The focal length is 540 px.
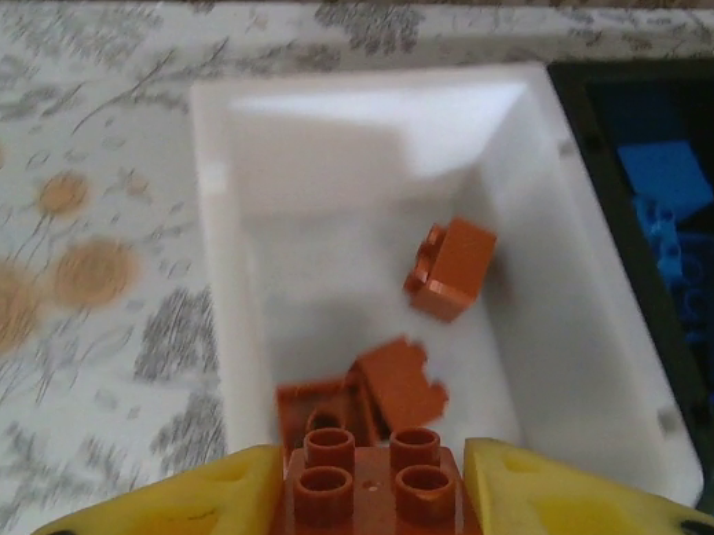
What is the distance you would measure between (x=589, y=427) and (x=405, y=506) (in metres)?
0.117

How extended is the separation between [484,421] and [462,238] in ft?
0.244

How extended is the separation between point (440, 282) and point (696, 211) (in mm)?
132

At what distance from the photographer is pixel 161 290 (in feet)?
0.712

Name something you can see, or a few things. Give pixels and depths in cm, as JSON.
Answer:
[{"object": "brown brick", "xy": [374, 499], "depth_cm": 8.1}]

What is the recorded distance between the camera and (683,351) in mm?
153

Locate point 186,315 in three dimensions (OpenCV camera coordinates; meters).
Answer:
(-0.068, 0.019, 0.215)

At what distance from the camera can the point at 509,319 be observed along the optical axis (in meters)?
0.213

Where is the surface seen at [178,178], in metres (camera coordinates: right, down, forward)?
(-0.078, -0.039, 0.237)

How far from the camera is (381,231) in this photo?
240 millimetres

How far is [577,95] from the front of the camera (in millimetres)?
183

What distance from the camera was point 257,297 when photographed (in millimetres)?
221

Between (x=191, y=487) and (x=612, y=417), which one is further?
(x=612, y=417)

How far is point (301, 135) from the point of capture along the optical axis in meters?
0.182

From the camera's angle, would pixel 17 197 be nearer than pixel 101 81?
Yes

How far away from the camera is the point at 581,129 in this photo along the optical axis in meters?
0.178

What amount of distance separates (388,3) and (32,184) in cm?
21.3

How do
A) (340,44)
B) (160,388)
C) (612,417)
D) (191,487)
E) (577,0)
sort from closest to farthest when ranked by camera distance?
1. (191,487)
2. (612,417)
3. (160,388)
4. (340,44)
5. (577,0)
